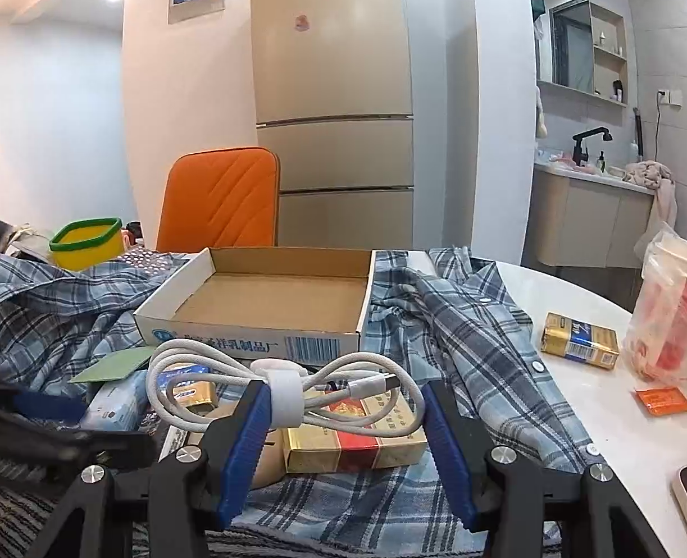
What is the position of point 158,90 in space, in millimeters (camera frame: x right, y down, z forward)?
(-960, -999, 1413)

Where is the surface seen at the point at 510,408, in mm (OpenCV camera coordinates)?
(116, 89, 208)

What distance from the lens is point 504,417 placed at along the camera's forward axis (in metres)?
0.200

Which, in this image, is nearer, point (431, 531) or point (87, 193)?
point (431, 531)

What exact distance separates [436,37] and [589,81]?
846mm

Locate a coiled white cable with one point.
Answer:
(279,385)

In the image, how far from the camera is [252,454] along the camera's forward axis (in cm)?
8.4

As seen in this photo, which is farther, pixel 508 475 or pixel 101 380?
pixel 101 380

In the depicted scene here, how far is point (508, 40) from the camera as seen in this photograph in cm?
92.4

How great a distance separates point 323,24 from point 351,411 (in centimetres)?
114.6

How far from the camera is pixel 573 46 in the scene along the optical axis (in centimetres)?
117.2

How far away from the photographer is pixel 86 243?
444 millimetres

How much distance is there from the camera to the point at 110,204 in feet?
9.001

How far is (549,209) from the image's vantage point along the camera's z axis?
3.973ft

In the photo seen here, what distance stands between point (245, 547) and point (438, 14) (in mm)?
1865

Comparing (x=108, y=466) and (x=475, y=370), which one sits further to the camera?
(x=475, y=370)

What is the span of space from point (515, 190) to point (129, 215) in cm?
337.9

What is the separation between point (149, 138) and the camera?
5.003ft
